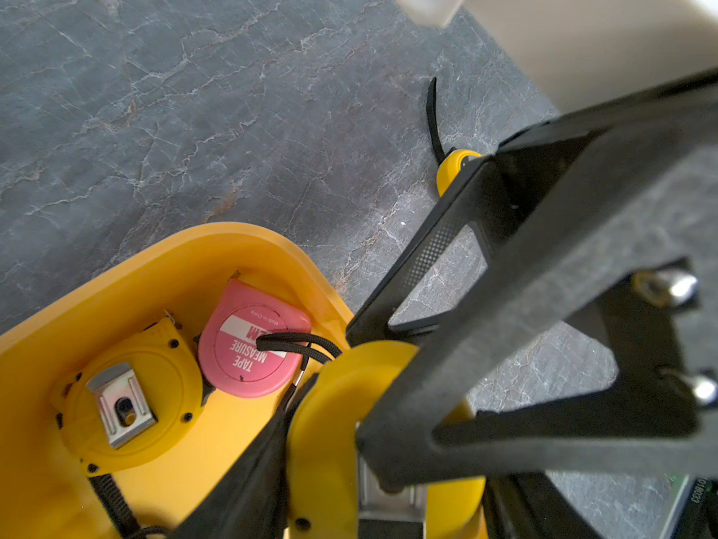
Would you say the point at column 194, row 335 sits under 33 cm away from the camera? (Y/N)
Y
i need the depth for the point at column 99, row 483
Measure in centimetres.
17.4 cm
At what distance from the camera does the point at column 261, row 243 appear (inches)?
6.5 in
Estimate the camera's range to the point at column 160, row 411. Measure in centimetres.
16.4 cm
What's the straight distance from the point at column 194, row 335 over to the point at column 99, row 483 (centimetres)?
8.1 cm
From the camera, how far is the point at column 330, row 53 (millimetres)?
274 mm
